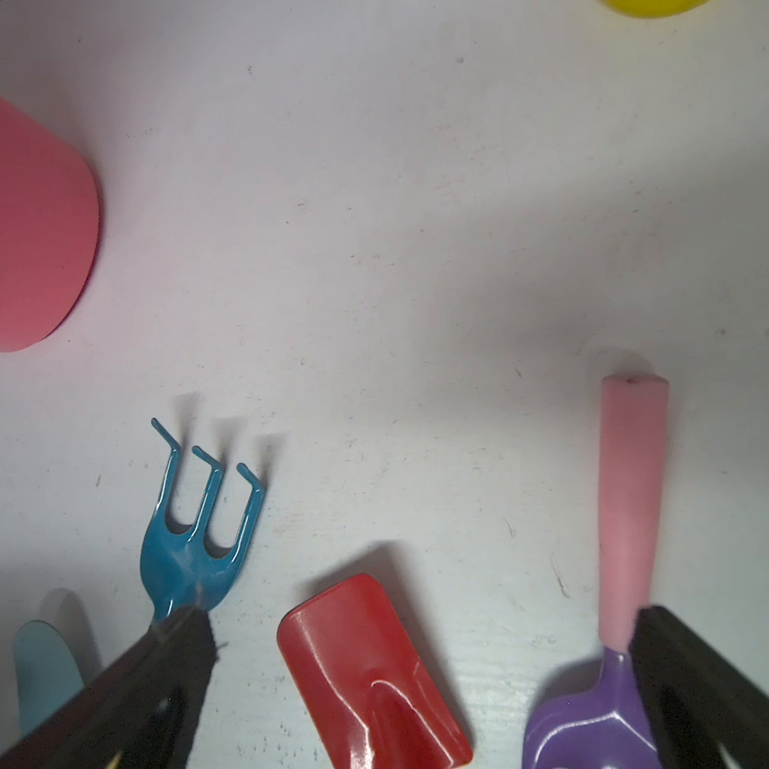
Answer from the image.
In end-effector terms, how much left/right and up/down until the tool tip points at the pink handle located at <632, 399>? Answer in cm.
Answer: 8.2 right, 0.5 up
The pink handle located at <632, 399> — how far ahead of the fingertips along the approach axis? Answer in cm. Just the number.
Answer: 8.9
